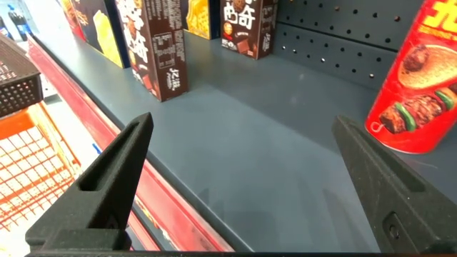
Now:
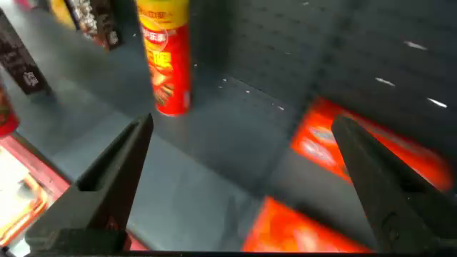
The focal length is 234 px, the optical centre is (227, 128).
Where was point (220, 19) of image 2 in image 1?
out of view
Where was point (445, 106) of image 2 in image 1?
out of view
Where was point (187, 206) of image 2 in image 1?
out of view
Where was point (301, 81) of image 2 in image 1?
out of view
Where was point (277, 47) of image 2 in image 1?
out of view
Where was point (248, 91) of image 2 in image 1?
out of view
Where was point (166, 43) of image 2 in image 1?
out of view
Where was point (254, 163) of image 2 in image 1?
out of view
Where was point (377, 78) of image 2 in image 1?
out of view
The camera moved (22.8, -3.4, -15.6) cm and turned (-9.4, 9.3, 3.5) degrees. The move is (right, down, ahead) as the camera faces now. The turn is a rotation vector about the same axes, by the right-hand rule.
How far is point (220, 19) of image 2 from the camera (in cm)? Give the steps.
Match in image 1: out of view, so can't triangulate
Estimated depth ≈ 39.1 cm
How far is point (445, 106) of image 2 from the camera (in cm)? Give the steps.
Match in image 1: out of view, so can't triangulate
Estimated depth ≈ 31.2 cm
